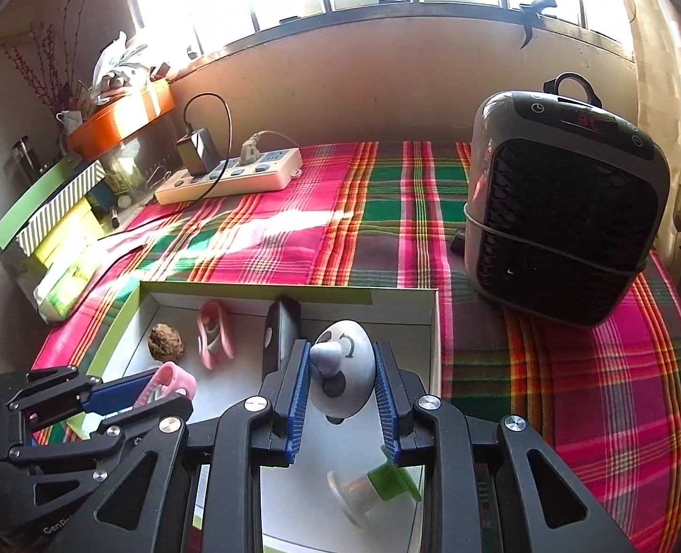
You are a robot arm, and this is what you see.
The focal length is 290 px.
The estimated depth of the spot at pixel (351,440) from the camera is thirteen centimetres.
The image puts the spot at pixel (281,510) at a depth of eleven centimetres.
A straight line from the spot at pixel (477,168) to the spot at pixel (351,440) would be sixteen centimetres long.
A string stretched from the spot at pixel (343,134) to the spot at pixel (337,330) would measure forty-three centimetres.
